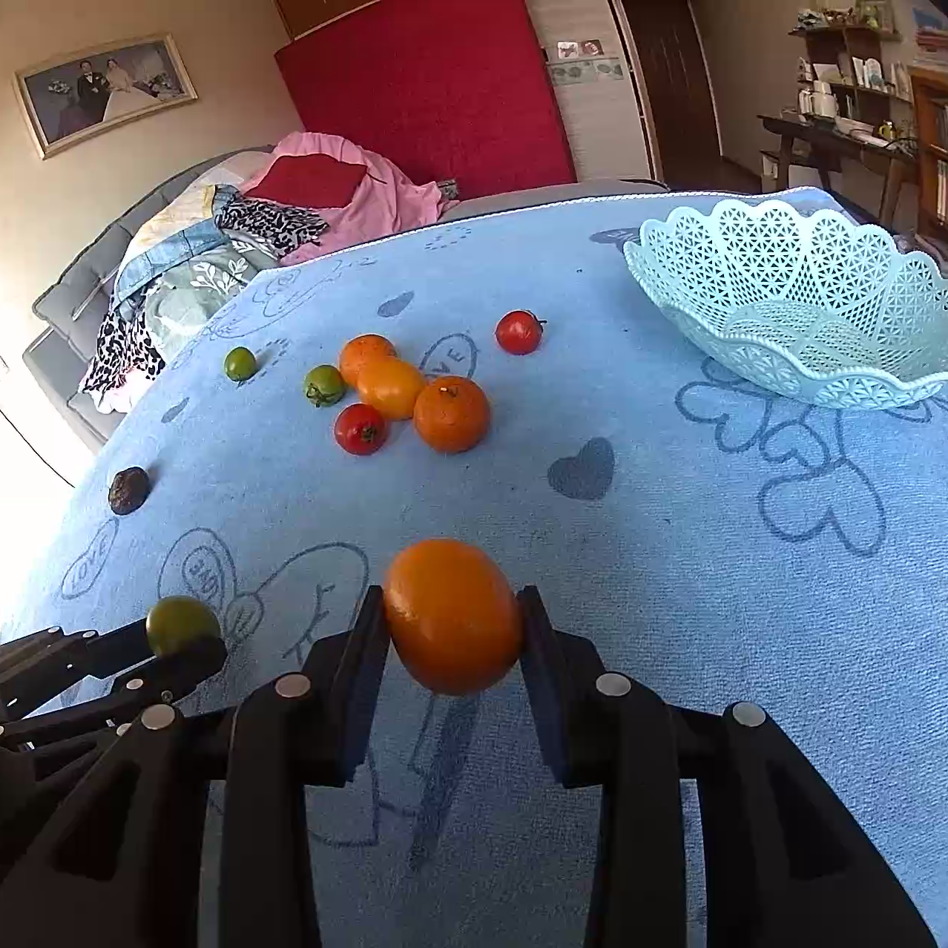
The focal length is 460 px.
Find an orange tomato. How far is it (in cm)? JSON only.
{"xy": [389, 383], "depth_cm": 24.7}
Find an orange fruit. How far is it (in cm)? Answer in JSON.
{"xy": [452, 607], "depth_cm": 10.2}
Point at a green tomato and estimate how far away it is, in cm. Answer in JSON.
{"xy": [176, 621], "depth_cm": 16.5}
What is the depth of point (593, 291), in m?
0.297
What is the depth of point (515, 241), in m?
0.404
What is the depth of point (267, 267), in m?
1.027
